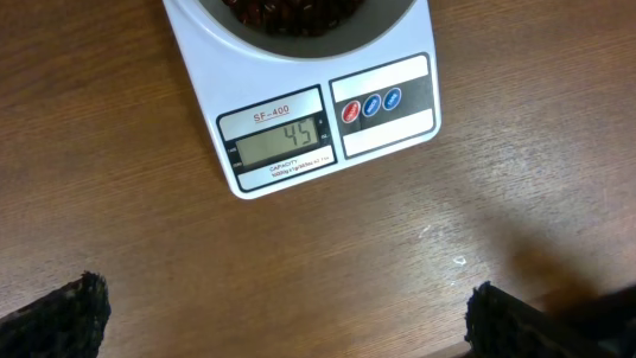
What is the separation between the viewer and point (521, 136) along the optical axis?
0.310 m

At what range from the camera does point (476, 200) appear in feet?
1.045

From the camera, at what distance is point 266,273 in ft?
0.964

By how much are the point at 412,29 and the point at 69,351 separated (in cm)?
23.6

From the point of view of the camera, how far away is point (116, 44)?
225mm

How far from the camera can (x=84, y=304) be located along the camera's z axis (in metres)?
0.083

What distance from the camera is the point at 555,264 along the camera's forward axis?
359 millimetres

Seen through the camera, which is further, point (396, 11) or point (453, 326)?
point (453, 326)

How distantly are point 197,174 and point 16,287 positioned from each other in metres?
0.147

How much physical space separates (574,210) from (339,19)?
276mm

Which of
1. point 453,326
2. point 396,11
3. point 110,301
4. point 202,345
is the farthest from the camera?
point 453,326

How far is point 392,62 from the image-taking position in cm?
24.5

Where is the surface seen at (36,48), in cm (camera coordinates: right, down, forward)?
(-16.8, -7.8, 21.5)

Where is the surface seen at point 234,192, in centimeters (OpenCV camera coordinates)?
(-5.5, 0.9, 25.2)

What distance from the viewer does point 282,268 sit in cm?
29.6

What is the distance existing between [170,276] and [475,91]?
0.262 meters

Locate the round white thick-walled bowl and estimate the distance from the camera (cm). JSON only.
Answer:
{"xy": [375, 21], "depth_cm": 18.6}

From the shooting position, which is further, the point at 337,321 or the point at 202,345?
the point at 337,321
